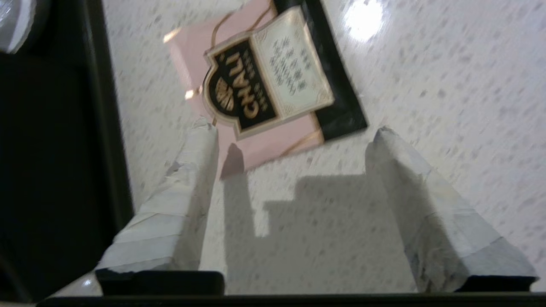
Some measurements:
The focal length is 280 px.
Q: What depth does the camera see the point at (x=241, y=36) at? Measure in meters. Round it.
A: The point at (x=241, y=36) sits about 0.14 m away.
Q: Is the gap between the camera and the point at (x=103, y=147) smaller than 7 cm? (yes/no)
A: no
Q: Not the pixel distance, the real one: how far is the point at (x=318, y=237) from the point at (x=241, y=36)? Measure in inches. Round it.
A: They're about 5 in apart.
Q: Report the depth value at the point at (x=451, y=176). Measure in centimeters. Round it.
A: I'd say 13 cm.
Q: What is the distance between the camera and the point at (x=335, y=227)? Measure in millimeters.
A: Estimated at 147 mm.
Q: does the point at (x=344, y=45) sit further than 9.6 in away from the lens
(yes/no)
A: no
